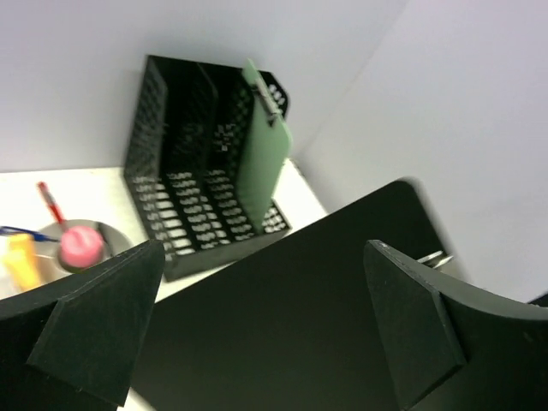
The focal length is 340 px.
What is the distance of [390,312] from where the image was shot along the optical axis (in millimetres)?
117

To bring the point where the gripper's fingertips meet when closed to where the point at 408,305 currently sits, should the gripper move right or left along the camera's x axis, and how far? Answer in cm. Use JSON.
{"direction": "right", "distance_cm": 4.6}

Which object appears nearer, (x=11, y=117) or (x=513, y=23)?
(x=11, y=117)

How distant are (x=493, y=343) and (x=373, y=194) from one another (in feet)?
0.53

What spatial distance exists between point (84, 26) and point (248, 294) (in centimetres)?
45.0

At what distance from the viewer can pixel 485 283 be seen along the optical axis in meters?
0.68

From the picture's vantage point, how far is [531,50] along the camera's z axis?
0.58m

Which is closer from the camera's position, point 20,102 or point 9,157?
point 20,102

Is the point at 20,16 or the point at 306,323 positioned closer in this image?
the point at 306,323

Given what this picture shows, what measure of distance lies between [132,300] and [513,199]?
716 millimetres

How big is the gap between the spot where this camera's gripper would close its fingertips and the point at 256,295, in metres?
0.11

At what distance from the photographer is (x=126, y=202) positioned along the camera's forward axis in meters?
0.65

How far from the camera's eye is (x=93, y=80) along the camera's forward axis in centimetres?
52.1

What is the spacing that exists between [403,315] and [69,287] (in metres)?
0.10

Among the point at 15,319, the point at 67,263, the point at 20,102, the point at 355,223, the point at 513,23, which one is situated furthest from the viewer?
the point at 513,23

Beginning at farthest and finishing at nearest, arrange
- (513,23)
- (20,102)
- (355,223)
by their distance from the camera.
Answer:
(513,23)
(20,102)
(355,223)

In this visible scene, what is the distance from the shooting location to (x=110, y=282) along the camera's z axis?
4.03 inches

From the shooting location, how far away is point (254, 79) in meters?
0.57

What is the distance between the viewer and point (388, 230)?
0.22m

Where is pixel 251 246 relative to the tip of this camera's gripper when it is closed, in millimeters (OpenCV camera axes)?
(-43, 54, 505)

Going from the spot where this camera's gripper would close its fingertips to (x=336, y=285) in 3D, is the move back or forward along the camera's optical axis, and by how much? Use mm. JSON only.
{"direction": "forward", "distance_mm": 82}

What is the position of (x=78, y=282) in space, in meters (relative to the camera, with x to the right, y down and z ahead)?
(-0.056, 0.021, 0.094)

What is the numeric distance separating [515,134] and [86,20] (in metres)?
0.73

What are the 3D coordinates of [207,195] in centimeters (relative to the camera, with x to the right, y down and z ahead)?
(-15.3, -3.1, 74.5)

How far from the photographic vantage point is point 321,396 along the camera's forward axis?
0.25 metres

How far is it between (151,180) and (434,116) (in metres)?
0.59

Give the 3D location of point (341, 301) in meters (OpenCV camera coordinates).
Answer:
(0.045, 0.064, 0.232)
